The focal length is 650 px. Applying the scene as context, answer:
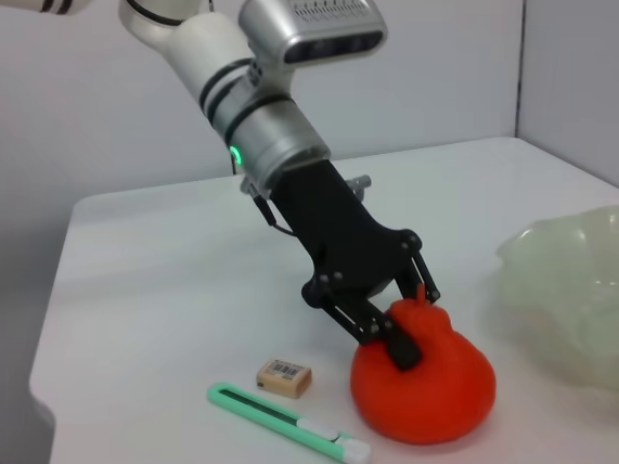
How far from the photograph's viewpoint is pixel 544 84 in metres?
0.841

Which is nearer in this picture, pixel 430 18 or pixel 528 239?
pixel 528 239

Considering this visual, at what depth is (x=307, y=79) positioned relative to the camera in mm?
845

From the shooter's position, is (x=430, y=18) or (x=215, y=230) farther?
(x=430, y=18)

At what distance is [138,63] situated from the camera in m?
0.785

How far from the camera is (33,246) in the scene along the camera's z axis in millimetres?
846

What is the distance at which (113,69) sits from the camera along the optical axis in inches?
30.77

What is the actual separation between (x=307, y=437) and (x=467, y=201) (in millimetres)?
415

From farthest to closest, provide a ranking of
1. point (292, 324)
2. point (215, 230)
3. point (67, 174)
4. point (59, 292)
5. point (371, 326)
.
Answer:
point (67, 174) → point (215, 230) → point (59, 292) → point (292, 324) → point (371, 326)

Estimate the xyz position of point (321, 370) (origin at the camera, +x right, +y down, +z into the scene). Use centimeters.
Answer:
(0.8, 9.8, 46.4)

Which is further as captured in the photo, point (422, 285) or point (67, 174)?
point (67, 174)

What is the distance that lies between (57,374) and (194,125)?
1.380 ft

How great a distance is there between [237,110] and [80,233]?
0.363 meters

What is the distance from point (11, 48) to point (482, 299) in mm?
580

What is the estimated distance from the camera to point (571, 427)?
0.392m

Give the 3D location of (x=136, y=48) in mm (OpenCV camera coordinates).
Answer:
(-202, -214, 778)

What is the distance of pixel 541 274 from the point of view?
1.635 feet

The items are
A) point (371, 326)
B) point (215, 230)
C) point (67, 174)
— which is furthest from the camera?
point (67, 174)

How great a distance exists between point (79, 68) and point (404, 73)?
40.4 centimetres

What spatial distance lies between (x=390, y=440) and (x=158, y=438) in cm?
14.4

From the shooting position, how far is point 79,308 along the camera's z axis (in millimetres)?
575

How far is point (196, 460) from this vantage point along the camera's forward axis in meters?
0.393

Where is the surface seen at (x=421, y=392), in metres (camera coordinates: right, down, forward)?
(0.065, 0.093, 0.379)
